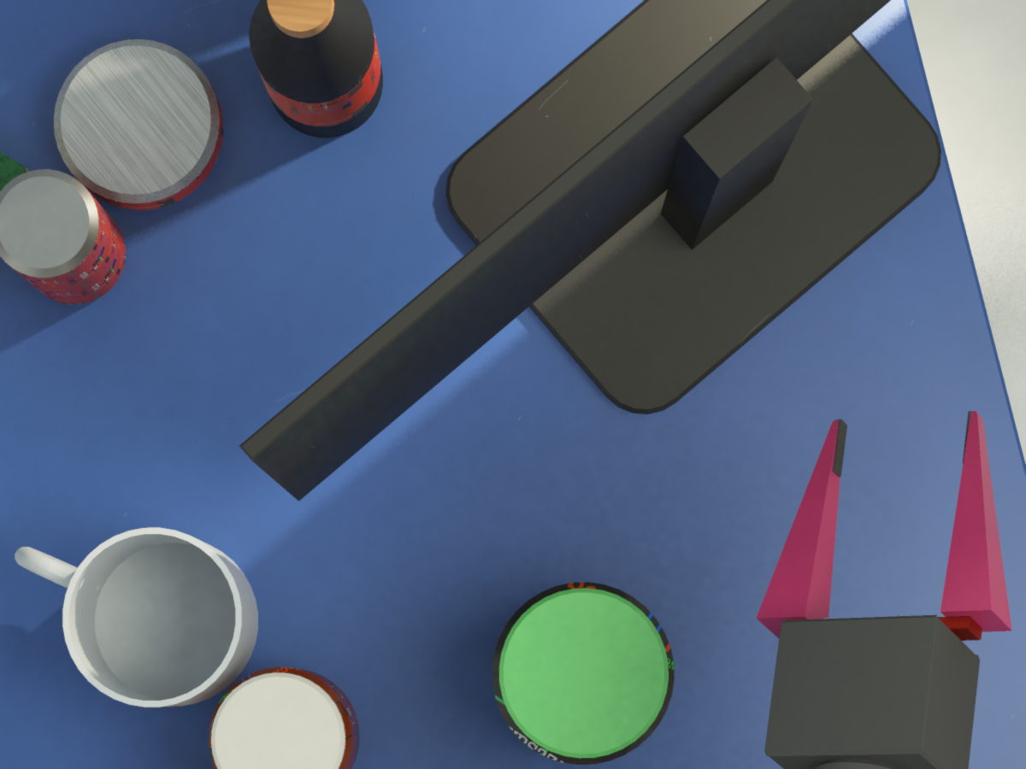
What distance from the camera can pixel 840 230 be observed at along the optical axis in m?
1.933

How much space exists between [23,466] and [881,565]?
1.462 ft

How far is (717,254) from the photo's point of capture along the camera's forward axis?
193.2 centimetres

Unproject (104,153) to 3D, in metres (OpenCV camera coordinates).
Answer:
(-0.209, -0.118, 1.911)

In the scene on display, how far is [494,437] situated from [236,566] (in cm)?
14.9

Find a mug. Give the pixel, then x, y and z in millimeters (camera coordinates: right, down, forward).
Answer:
(154, 616), at (-184, 119, 1923)

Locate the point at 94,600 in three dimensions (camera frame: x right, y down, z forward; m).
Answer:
(-0.214, 0.110, 1.910)

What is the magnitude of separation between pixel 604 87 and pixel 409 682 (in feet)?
1.061

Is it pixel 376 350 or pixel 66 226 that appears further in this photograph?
pixel 66 226

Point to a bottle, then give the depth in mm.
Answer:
[318,63], 1782 mm

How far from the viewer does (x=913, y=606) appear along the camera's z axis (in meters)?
1.927

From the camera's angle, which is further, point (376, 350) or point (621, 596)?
point (621, 596)

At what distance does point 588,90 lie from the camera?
6.361ft

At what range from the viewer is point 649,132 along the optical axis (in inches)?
61.33

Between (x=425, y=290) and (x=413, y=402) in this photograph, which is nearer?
(x=425, y=290)

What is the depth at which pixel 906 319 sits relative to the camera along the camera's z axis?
193.9 centimetres

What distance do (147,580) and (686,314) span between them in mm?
310

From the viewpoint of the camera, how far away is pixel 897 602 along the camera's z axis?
1.927m

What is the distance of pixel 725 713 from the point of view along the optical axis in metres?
1.922
